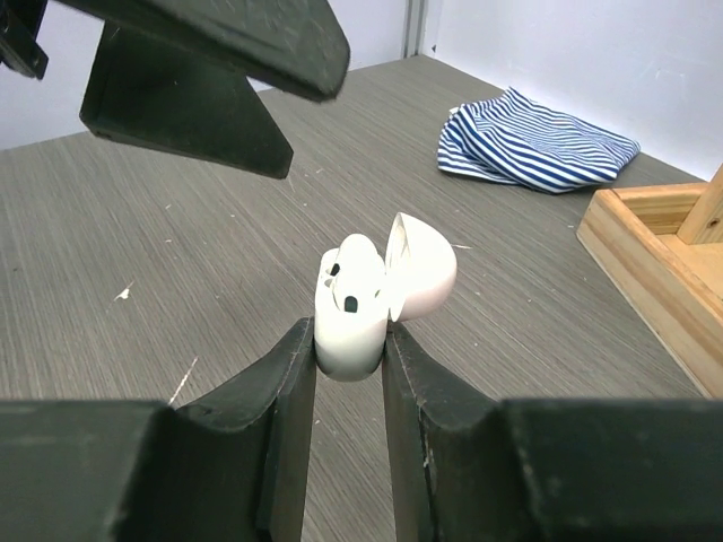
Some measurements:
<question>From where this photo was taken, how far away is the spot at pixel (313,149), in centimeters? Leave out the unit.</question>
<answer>53.6</answer>
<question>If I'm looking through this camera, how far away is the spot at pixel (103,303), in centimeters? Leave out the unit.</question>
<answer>35.1</answer>
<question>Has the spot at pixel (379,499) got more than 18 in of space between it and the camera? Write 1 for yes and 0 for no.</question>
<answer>0</answer>
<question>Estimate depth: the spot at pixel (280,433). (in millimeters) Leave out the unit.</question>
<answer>78</answer>
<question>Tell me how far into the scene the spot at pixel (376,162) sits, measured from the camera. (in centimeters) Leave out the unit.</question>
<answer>51.9</answer>
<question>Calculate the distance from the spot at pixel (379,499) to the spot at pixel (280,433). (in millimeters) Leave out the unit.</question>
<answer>200</answer>
